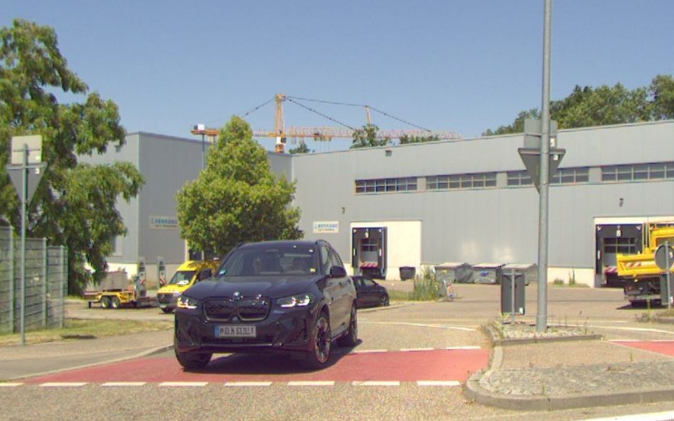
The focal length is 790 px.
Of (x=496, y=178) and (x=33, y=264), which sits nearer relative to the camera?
(x=33, y=264)

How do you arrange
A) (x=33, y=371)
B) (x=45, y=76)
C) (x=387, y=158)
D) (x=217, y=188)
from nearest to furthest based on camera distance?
1. (x=33, y=371)
2. (x=45, y=76)
3. (x=217, y=188)
4. (x=387, y=158)

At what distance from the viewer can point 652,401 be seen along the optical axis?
23.6 feet

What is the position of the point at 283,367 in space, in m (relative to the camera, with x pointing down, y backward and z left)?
(1.81, -9.35, 0.65)

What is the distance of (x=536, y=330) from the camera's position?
11.9m

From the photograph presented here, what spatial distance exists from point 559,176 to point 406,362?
5247cm

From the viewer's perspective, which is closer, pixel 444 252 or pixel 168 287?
pixel 168 287

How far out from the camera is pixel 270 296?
9.44m

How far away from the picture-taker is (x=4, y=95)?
79.7ft

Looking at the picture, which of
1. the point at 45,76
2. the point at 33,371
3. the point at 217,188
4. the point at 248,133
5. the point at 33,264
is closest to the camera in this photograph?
the point at 33,371

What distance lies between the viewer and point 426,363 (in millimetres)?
9547

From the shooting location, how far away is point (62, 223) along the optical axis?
2407 centimetres

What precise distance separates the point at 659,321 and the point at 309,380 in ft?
31.1

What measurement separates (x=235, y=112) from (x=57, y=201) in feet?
56.6

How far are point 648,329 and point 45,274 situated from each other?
48.7 ft

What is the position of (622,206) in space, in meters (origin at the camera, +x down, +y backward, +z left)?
(-0.25, -56.39, -20.34)

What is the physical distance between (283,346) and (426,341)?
213cm

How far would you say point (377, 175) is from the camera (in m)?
70.7

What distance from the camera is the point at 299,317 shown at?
31.4 ft

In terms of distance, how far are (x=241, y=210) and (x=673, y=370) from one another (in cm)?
3092

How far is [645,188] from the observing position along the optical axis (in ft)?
182

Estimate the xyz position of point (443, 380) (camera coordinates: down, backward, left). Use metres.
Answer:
(1.71, -8.12, -1.10)
